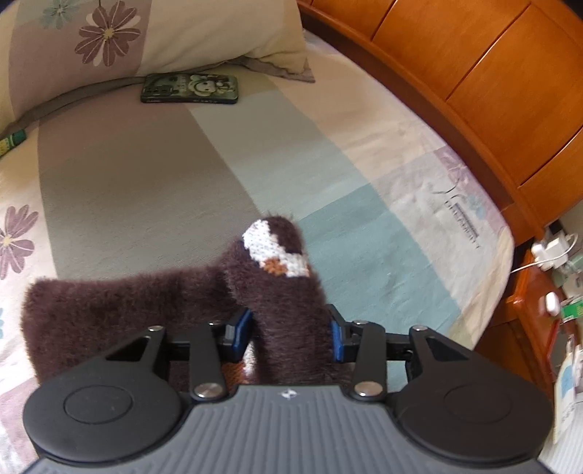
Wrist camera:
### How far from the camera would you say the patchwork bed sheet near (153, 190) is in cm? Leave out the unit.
28.2

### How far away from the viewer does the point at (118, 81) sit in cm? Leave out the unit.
32.2

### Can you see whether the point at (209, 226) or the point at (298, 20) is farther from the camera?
point at (298, 20)

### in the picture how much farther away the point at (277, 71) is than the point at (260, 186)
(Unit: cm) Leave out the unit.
12.1

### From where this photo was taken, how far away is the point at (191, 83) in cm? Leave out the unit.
36.6

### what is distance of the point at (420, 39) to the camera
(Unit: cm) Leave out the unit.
44.6

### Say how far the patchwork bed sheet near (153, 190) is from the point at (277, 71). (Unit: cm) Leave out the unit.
34.3

